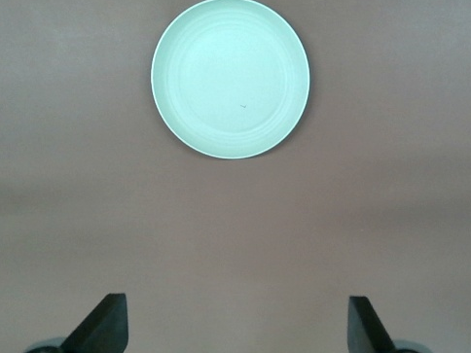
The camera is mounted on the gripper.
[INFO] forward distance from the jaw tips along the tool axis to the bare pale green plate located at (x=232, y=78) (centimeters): 41.3
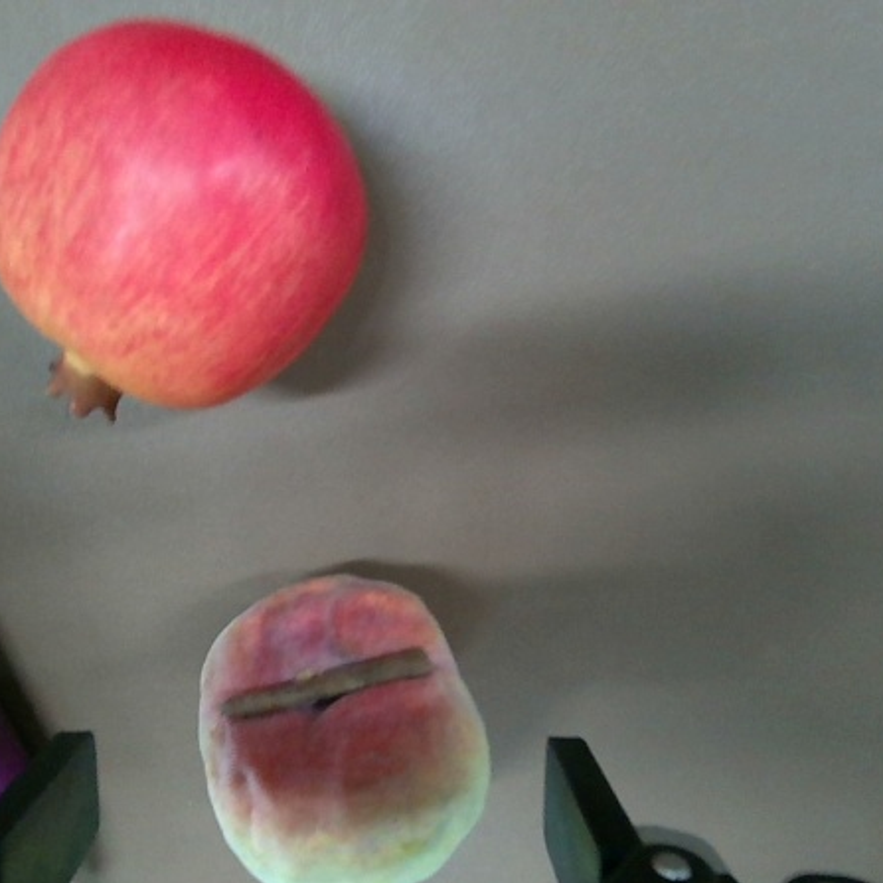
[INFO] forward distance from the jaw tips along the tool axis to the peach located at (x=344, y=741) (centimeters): 0.6
